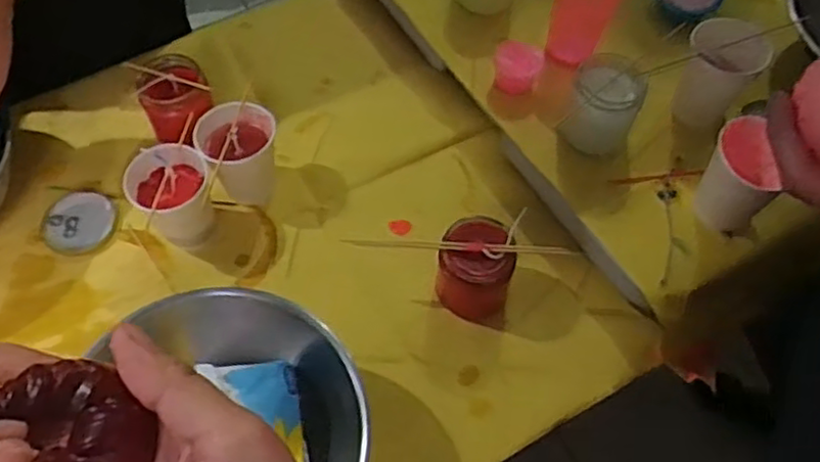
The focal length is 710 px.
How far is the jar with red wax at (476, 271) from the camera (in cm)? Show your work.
Edge pixels: (477, 216), (477, 324)
True size: about 10.3 cm
Size in the image = 324 - 216 = 108 px
Distance = focal length * true size / size in the image = 710 * 10.3 / 108 = 67.7 cm
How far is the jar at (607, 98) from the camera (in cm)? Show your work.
Edge pixels: (621, 56), (585, 154)
True size: about 10.2 cm
Size in the image = sqrt((621 - 585)^2 + (154 - 56)^2) = 104 px
Distance = focal length * true size / size in the image = 710 * 10.2 / 104 = 69.6 cm
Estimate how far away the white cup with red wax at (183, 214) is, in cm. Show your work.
Edge pixels: (176, 143), (176, 245)
True size: about 10.0 cm
Size in the image = 245 - 143 = 102 px
Distance = focal length * true size / size in the image = 710 * 10.0 / 102 = 69.6 cm
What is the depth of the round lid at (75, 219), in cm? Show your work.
Edge pixels: (43, 223), (116, 223)
True size: about 7.4 cm
Size in the image = 116 - 43 = 73 px
Distance = focal length * true size / size in the image = 710 * 7.4 / 73 = 72.0 cm
